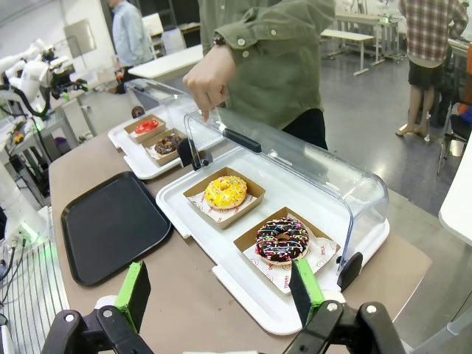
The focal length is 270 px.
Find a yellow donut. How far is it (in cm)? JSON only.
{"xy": [225, 192], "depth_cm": 56.5}
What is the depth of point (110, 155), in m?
0.88
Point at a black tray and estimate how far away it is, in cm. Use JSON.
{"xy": [113, 223], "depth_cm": 60.8}
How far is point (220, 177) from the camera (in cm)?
61.3
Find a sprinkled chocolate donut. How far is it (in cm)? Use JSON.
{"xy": [282, 239], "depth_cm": 44.6}
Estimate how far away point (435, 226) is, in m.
1.25
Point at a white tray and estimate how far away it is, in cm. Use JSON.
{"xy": [271, 307], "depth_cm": 37.8}
